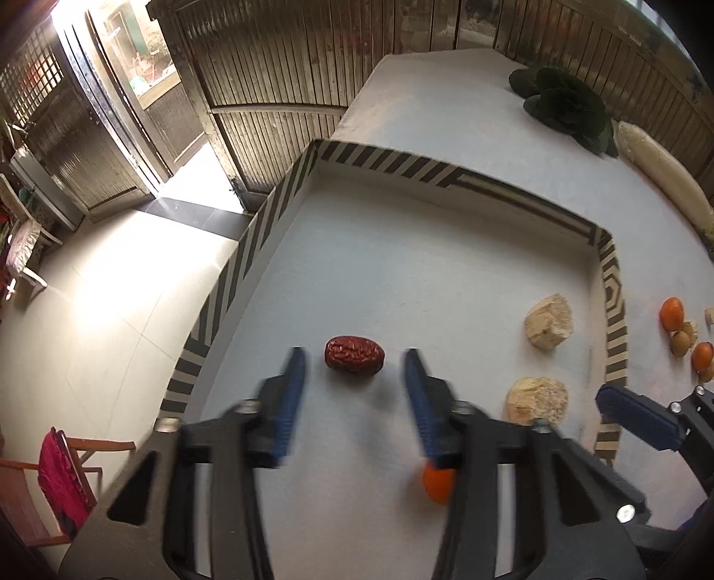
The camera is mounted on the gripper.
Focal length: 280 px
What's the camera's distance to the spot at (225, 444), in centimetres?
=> Around 6.1 centimetres.
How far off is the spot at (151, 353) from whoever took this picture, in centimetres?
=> Around 94.7 centimetres.
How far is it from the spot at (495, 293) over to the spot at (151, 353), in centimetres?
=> roughly 128.9 centimetres
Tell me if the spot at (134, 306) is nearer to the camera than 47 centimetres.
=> No
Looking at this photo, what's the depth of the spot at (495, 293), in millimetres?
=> Roughly 150 millimetres from the viewpoint.
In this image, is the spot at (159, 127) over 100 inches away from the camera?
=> No
